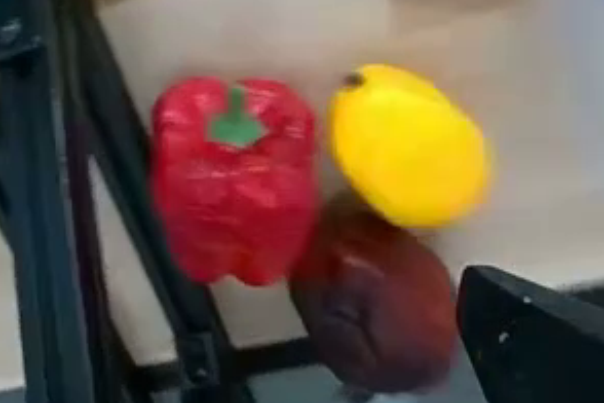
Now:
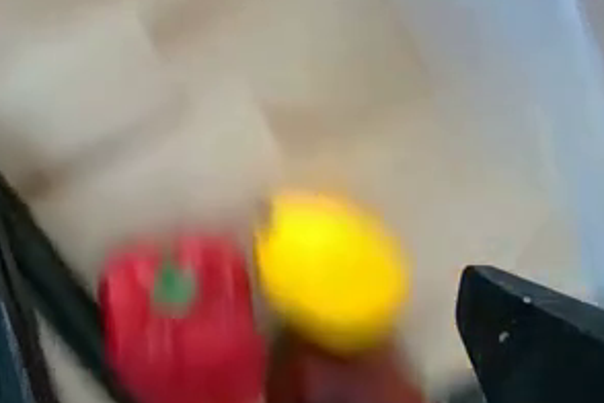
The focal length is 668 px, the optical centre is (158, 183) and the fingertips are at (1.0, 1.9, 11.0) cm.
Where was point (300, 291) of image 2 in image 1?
[367, 167]
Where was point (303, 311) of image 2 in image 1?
[367, 186]
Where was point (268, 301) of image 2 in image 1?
[335, 164]
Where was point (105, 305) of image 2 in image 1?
[157, 133]
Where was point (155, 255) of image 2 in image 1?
[222, 93]
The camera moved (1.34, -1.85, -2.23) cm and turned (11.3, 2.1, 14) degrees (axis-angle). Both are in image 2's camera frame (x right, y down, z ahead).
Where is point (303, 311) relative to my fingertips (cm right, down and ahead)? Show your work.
In image 1: (367, 186)
Lens distortion: small
With the camera's turn undone = (367, 186) rotated by (-11.3, -2.1, -14) degrees = (354, 269)
Disparity in x = 354 - 303 = 51 px
Pixels from centre = 354 - 158 = 196 px
Depth = (focal length * move right - pixels from centre * move ahead) / disparity = (668 * 1.34 - 196 * (-2.23)) / 51 = (895.12 - (-437.08)) / 51 = 1332.2 / 51 = 26.1 cm
Right of the camera = (x - centre x) * depth / focal length = (303 - 158) * 26.1 / 668 = 5.7 cm
Down from the camera = (y - centre y) * depth / focal length = (311 - 183) * 26.1 / 668 = 5.0 cm
From the fingertips = (right, down, depth) - fingertips = (5.7, 5.0, 26.1) - (1.0, 1.9, 11.0) = (4.7, 3.1, 15.1) cm
Between the fingers? no
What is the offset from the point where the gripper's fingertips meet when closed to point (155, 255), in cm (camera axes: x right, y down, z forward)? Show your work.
In image 1: (222, 93)
Lens distortion: small
With the camera's turn undone = (222, 93) rotated by (-11.3, -2.1, -14) degrees = (190, 214)
Disparity in y = 214 - 255 = -41 px
Pixels from centre = 214 - 183 = 31 px
Depth = (focal length * move down - pixels from centre * move ahead) / disparity = (668 * (-1.85) - 31 * (-2.23)) / (-41) = (-1235.8 - (-69.13)) / (-41) = -1166.67 / (-41) = 28.5 cm
Right of the camera = (x - centre x) * depth / focal length = (155 - 158) * 28.5 / 668 = -0.1 cm
Down from the camera = (y - centre y) * depth / focal length = (255 - 183) * 28.5 / 668 = 3.1 cm
From the fingertips = (right, down, depth) - fingertips = (-0.1, 3.1, 28.5) - (1.0, 1.9, 11.0) = (-1.1, 1.2, 17.5) cm
Between the fingers? no
